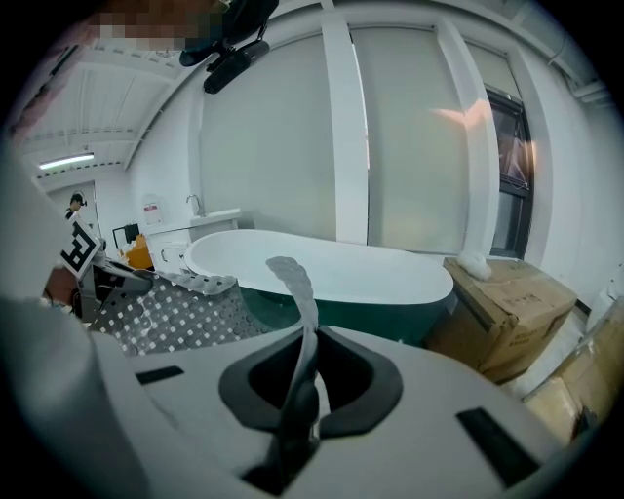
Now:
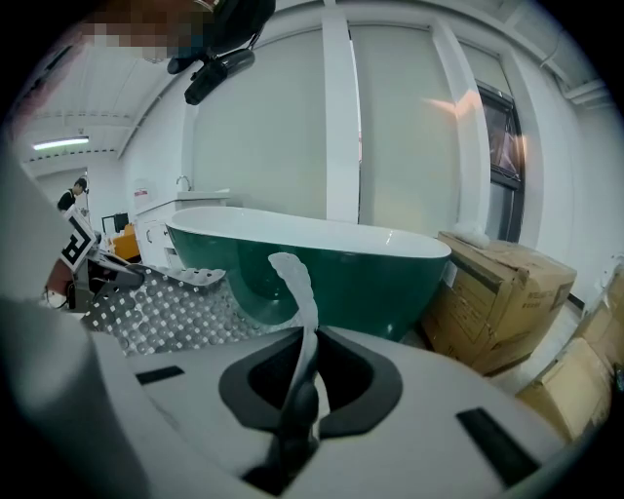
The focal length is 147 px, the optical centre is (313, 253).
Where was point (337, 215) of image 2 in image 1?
[347, 235]
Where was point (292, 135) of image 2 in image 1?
[297, 151]
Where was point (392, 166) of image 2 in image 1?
[400, 179]
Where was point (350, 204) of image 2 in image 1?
[359, 222]
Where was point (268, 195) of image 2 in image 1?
[278, 211]
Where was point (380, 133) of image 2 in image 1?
[387, 144]
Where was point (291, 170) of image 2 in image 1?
[298, 186]
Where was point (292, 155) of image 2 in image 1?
[298, 171]
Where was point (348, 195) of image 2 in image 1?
[357, 213]
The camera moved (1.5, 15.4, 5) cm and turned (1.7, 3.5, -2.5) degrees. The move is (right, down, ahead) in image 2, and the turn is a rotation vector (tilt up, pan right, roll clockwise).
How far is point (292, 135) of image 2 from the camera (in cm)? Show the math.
Match in image 1: (297, 151)
Lens distortion: too large to triangulate
Estimated depth ~ 99.9 cm
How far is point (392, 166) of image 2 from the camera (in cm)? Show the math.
Match in image 1: (400, 179)
Lens distortion: too large to triangulate
Estimated depth ~ 89.2 cm
